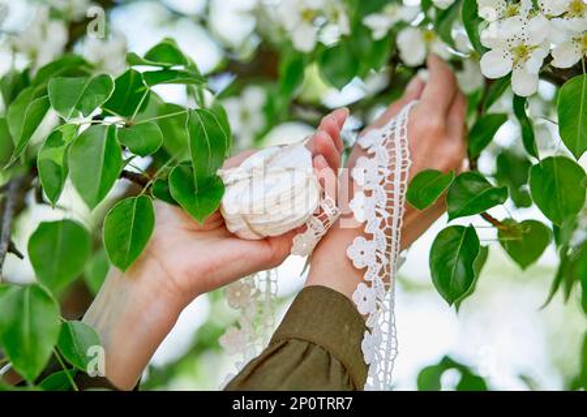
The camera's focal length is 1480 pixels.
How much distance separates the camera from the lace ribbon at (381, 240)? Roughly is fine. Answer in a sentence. The range from the camera to the lace ribbon at (381, 240) is 1.3 m.
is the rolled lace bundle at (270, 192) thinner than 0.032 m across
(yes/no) No
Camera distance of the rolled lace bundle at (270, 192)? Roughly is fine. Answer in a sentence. Along the camera's viewing axis, the rolled lace bundle at (270, 192) is 1.3 m out.
